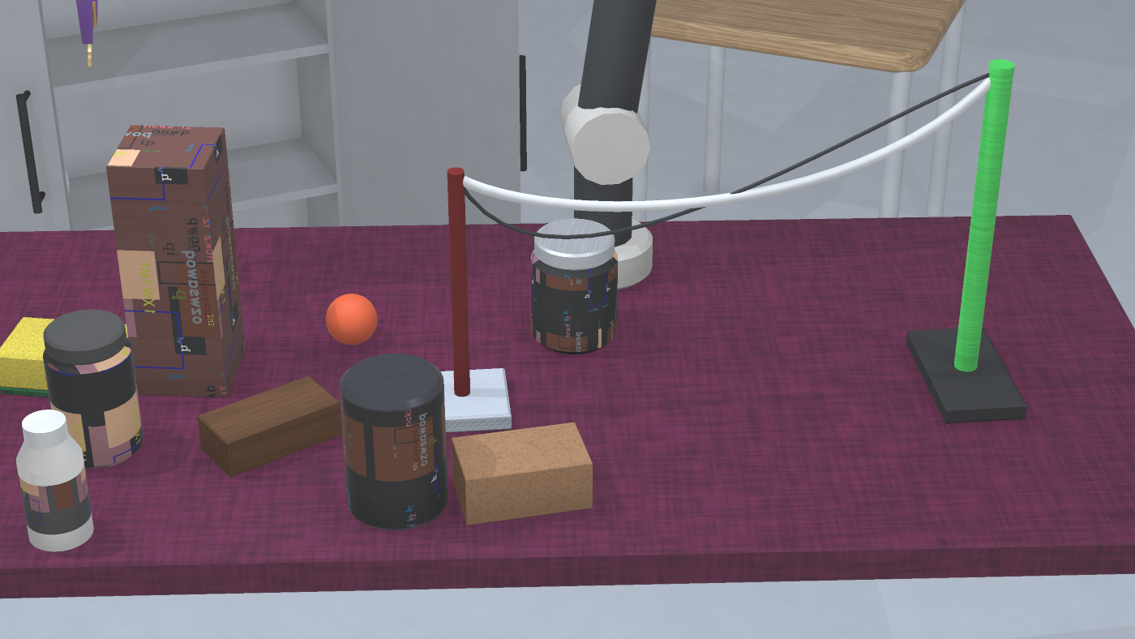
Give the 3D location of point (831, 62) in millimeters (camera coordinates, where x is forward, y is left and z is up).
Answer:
(2727, -364, 355)

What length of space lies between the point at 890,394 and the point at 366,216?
1.38 m

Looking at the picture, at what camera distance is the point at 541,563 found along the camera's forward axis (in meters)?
1.41

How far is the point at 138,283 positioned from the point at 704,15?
1.43m

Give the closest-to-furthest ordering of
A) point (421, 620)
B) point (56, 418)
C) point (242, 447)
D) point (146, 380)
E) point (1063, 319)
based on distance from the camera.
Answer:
1. point (56, 418)
2. point (242, 447)
3. point (146, 380)
4. point (1063, 319)
5. point (421, 620)

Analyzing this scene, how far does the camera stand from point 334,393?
1.59 m

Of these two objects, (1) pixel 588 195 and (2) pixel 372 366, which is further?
(1) pixel 588 195

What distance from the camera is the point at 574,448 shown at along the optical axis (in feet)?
4.76

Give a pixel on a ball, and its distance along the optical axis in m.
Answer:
(351, 319), 1.630 m

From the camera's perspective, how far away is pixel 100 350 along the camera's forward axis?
144.9cm

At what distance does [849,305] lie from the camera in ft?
5.63

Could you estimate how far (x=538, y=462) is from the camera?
143.5 centimetres

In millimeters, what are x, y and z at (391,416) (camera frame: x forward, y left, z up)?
(1378, 123, -67)

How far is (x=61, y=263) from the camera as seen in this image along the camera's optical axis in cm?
177.8

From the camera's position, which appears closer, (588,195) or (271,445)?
(271,445)

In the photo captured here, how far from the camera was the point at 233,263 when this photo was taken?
159.1 cm

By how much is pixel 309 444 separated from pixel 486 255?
13.20 inches

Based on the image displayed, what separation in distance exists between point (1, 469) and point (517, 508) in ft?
1.31
